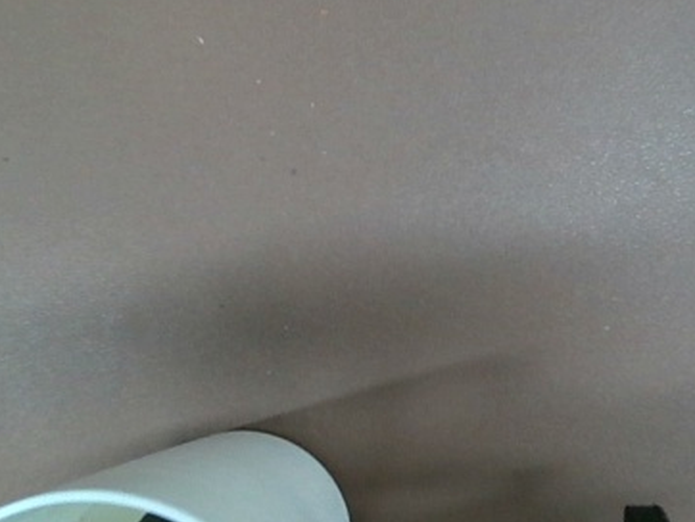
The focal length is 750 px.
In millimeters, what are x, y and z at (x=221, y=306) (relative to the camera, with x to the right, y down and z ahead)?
(-33, 12, 207)

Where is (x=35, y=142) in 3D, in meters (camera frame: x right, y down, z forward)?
(-0.085, -0.033, 0.218)

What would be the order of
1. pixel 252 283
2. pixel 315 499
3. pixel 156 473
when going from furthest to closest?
pixel 252 283 → pixel 315 499 → pixel 156 473

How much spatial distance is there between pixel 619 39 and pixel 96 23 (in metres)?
0.140

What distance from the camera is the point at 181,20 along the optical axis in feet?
0.679

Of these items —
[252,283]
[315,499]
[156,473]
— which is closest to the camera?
[156,473]

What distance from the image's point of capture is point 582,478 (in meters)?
0.186

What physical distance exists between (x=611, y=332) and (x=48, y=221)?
6.13 inches

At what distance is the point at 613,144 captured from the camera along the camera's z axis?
0.594 ft

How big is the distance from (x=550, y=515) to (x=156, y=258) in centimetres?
12.5

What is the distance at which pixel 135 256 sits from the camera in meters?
0.212

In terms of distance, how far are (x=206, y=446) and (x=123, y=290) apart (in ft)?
0.168

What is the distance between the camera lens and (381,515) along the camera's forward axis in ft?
0.652

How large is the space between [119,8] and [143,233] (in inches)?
2.42

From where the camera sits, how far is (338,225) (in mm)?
199

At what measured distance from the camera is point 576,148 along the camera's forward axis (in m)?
0.183

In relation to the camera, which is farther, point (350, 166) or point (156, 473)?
point (350, 166)

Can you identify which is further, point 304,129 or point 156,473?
point 304,129

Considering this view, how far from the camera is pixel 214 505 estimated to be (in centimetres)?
14.4

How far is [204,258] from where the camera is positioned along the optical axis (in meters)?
0.208

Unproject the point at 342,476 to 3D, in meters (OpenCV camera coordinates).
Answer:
(-0.001, 0.058, 0.201)

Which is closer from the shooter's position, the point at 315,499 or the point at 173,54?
the point at 315,499

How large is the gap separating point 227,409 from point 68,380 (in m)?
0.046
